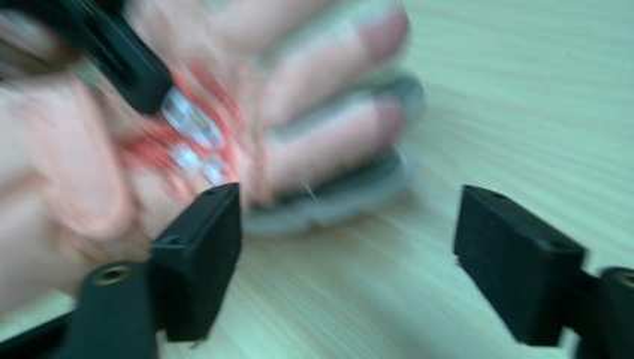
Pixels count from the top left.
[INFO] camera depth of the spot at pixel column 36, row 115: 13.7 cm
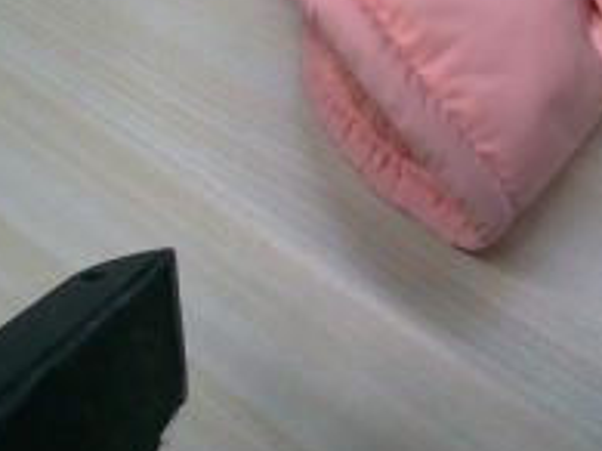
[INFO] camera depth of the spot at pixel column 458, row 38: 10.7 cm
